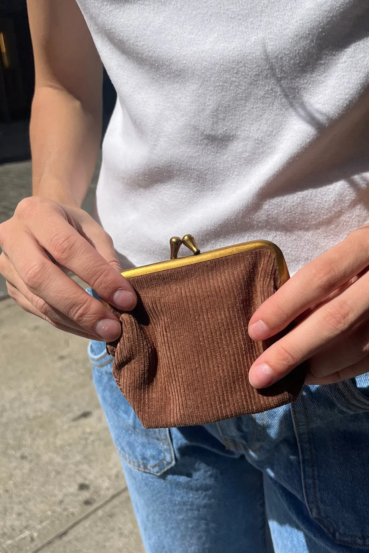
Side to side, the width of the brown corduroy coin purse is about 12 cm.
